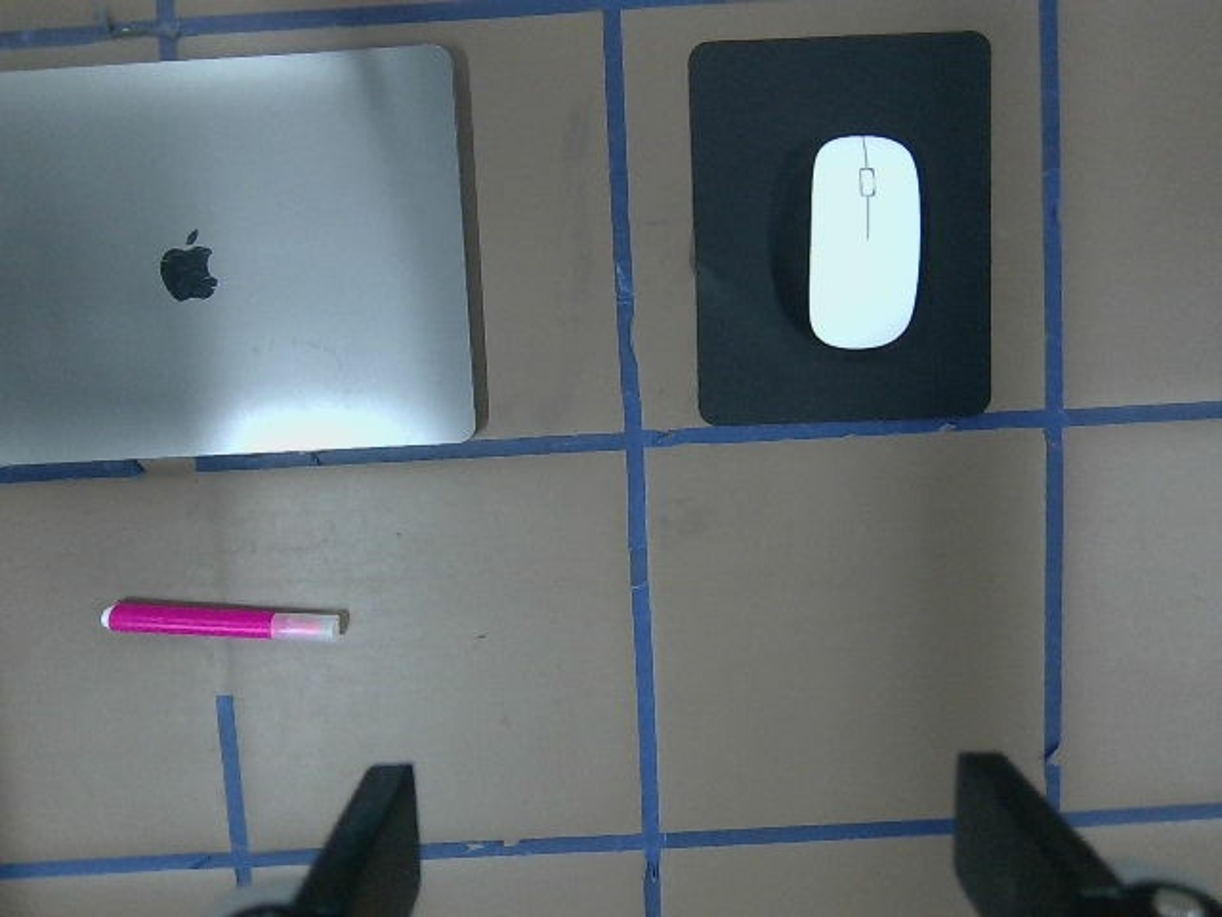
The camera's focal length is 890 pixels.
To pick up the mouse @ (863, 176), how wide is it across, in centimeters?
Looks like 5.8 centimeters.
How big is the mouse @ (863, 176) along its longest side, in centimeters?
I'd put the mouse @ (863, 176) at 11.2 centimeters.
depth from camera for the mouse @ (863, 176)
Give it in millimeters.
I'd say 469 millimeters.
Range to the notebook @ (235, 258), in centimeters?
It's roughly 49.0 centimeters from the lens.
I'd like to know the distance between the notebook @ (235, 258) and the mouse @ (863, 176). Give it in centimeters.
Around 34.4 centimeters, point to point.
